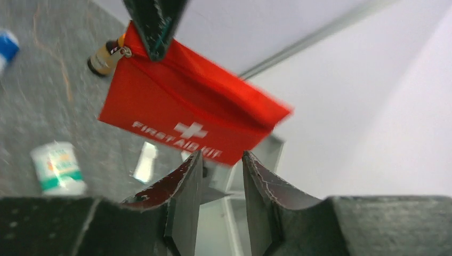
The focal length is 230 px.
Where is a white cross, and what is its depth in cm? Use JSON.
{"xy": [192, 130], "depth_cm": 27.0}
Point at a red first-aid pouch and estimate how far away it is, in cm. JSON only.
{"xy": [178, 101], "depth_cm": 24.0}
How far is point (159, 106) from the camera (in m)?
0.247
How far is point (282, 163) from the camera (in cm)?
73.7
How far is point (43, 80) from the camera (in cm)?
35.5
